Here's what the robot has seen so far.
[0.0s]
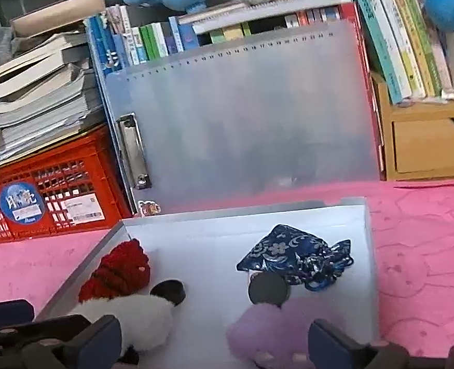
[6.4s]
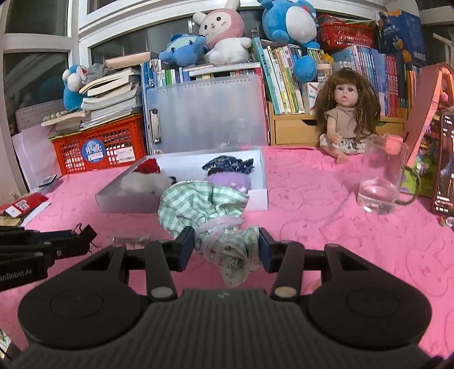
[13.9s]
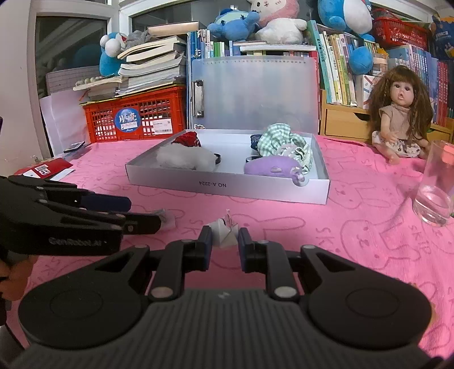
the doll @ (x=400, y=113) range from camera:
358 millimetres
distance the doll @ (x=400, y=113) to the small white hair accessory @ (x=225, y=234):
517 millimetres
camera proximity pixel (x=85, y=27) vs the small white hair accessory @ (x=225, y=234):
the small white hair accessory @ (x=225, y=234)
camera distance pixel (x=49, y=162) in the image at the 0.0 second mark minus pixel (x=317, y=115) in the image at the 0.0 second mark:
76 millimetres
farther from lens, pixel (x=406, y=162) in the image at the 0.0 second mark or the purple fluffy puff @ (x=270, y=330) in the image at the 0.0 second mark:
pixel (x=406, y=162) in the image at the 0.0 second mark
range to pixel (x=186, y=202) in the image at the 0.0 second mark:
514 millimetres
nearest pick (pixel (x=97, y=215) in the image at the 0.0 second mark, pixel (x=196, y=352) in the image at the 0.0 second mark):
pixel (x=196, y=352) in the image at the 0.0 second mark
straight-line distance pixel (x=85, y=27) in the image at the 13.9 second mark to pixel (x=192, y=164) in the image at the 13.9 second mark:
792 millimetres
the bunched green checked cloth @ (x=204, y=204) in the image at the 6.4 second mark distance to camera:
150 millimetres
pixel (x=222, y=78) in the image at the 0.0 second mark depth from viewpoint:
466 millimetres
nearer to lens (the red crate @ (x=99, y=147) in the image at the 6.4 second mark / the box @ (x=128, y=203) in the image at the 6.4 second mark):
the box
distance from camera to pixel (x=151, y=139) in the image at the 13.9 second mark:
592 millimetres
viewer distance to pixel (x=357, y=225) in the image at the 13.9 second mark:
206 millimetres
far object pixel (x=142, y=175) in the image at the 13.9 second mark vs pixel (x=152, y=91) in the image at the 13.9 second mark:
pixel (x=152, y=91) in the image at the 13.9 second mark
